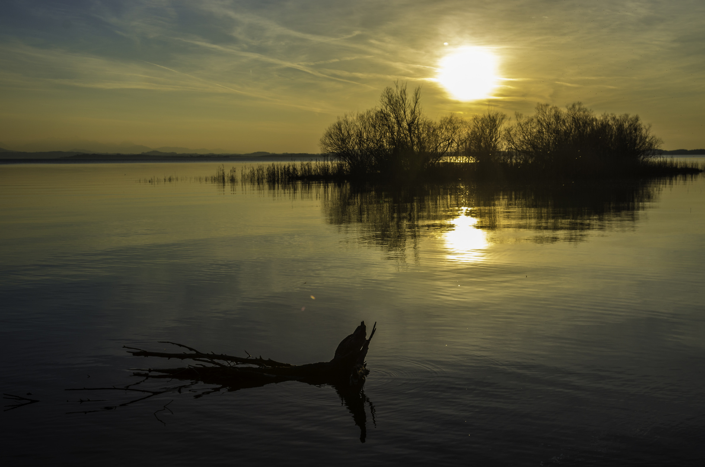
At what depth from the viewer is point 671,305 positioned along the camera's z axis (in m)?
9.77

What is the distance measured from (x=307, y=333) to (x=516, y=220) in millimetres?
17231

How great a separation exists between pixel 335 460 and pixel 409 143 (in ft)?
194

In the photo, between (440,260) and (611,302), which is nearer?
(611,302)

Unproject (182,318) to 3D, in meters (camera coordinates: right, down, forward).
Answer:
(-2.92, 1.45, 9.46)

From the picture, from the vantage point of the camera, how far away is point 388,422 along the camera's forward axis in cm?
574

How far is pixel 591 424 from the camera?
5.53 metres

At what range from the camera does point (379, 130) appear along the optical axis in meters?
63.7

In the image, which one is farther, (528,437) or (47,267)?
(47,267)

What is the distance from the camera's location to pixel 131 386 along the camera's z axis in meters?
6.73

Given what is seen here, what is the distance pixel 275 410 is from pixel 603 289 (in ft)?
25.2

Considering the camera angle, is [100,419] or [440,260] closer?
[100,419]

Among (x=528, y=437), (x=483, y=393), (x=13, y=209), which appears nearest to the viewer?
(x=528, y=437)

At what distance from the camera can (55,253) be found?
1614 cm

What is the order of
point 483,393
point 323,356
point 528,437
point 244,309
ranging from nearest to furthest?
point 528,437, point 483,393, point 323,356, point 244,309

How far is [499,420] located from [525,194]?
3685 centimetres

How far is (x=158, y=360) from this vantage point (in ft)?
24.9

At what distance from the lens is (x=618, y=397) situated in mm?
6113

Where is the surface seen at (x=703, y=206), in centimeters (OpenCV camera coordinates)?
(1852, -140, 2909)

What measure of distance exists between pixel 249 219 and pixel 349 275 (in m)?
13.6

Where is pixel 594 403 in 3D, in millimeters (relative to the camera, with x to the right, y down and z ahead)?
(2621, 1842, 5973)

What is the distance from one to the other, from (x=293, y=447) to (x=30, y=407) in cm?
317

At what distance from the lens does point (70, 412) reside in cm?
606
